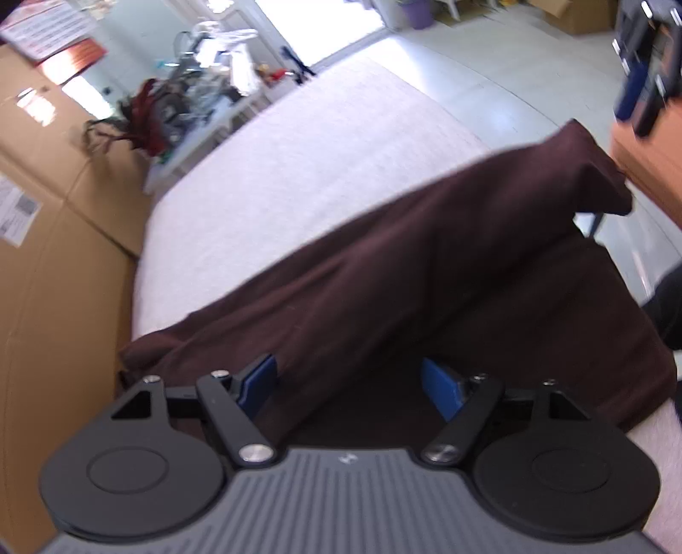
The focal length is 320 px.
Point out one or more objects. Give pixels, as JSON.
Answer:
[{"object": "cardboard wall", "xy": [51, 276]}]

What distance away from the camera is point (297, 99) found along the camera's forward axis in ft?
1.182

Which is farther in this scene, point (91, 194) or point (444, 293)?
point (91, 194)

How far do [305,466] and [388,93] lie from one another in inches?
12.49

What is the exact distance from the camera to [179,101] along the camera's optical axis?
48.8cm

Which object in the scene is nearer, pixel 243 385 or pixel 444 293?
pixel 243 385

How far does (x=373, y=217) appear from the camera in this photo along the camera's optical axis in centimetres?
20.1

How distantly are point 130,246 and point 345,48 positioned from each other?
89.28 inches

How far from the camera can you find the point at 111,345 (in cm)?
29.9

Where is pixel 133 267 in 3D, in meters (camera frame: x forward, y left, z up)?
(0.396, 0.324, 0.022)

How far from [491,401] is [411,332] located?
8.1 cm

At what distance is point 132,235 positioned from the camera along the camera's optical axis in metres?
0.417

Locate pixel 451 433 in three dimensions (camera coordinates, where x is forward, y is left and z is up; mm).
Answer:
(67, -25, -36)

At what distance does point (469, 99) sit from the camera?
47.70 inches

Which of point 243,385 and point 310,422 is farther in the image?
point 310,422

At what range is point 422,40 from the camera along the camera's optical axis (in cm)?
165.2

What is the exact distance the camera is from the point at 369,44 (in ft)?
6.336

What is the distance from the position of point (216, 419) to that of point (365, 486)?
1.70 inches
